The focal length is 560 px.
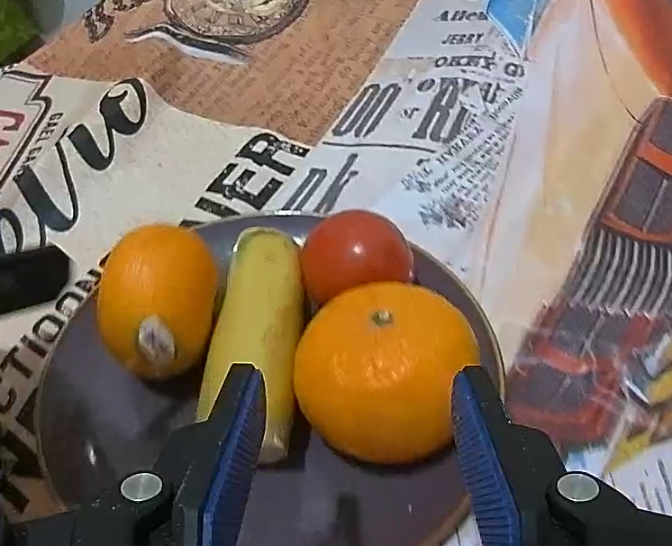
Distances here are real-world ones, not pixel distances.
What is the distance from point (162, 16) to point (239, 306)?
32.0cm

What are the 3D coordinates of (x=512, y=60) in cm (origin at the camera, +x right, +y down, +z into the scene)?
(11.8, -14.2, 34.3)

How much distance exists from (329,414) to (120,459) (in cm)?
9.1

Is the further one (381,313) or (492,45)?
(492,45)

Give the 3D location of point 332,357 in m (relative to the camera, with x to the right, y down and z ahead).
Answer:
(-0.001, 0.028, 0.186)

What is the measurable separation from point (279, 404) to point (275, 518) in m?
0.044

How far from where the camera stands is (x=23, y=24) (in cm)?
131.5

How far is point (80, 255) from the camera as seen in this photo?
0.994ft

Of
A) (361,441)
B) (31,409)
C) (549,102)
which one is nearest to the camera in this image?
(361,441)

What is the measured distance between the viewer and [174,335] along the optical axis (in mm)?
208

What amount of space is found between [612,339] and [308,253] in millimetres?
137

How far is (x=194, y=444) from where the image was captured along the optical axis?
0.089 metres

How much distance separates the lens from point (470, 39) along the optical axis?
0.369m

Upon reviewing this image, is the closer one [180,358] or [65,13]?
[180,358]

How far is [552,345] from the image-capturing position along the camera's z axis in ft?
0.726

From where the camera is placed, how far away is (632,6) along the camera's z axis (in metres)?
0.350

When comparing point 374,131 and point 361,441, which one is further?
point 374,131

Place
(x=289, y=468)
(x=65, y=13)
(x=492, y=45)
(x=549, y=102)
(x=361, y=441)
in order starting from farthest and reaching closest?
(x=65, y=13) → (x=492, y=45) → (x=549, y=102) → (x=289, y=468) → (x=361, y=441)

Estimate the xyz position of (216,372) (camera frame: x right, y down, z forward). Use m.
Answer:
(-0.044, 0.037, 0.200)

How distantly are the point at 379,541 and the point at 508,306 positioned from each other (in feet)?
0.383

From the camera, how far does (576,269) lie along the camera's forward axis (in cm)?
24.3

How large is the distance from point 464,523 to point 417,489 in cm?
2.1

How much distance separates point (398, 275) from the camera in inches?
8.89
